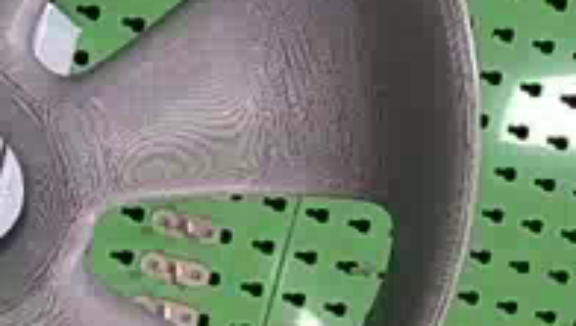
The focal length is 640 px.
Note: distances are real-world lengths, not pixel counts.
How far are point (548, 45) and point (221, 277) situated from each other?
1.493 feet

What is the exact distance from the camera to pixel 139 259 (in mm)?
688

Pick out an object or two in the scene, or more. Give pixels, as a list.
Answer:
- wheel (233, 104)

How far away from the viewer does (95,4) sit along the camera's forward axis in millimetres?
662

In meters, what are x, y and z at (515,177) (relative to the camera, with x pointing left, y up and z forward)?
(-0.259, -0.018, 0.759)

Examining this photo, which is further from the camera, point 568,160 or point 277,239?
point 568,160

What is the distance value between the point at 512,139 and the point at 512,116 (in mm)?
27

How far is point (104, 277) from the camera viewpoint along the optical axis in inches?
26.89

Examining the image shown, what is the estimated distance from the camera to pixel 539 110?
754 millimetres

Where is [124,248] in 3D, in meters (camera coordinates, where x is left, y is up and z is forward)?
(0.181, -0.094, 0.684)

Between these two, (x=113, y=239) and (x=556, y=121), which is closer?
(x=113, y=239)

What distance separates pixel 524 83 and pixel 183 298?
17.89 inches

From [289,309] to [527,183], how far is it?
309mm

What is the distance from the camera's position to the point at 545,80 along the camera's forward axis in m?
0.75

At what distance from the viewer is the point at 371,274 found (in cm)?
73.4

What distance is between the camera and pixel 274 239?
71.1cm

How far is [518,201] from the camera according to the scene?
75.7 cm
